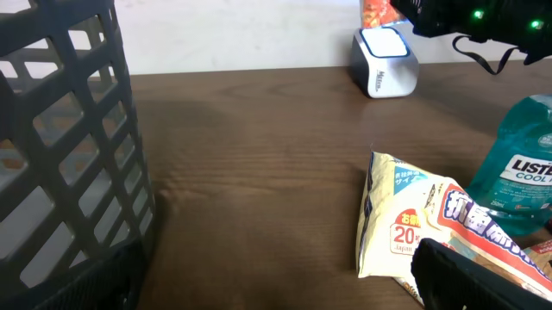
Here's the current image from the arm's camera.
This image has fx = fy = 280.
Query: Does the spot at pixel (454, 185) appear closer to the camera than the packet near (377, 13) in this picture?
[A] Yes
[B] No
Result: A
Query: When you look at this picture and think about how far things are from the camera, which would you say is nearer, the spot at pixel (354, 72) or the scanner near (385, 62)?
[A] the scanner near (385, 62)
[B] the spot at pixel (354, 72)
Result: A
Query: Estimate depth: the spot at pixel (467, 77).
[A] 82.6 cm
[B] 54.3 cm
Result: B
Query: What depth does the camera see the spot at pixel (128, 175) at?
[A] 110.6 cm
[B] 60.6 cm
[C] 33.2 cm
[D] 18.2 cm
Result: D
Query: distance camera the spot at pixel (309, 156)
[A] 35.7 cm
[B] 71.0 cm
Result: A
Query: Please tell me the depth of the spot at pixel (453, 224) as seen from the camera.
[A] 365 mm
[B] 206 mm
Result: B
